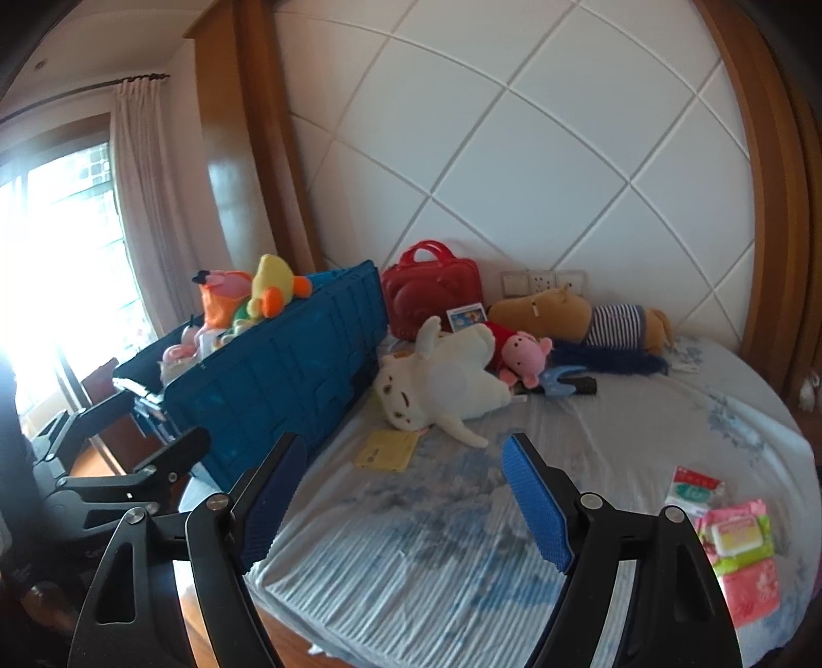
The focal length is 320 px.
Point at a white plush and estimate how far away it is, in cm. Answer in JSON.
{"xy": [442, 386], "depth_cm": 56.0}
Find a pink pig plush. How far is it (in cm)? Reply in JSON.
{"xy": [522, 357], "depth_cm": 61.9}
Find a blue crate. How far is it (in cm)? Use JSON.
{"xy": [288, 370], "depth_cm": 49.2}
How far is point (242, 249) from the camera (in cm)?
109.3
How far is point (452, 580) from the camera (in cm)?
33.7
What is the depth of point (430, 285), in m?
0.862
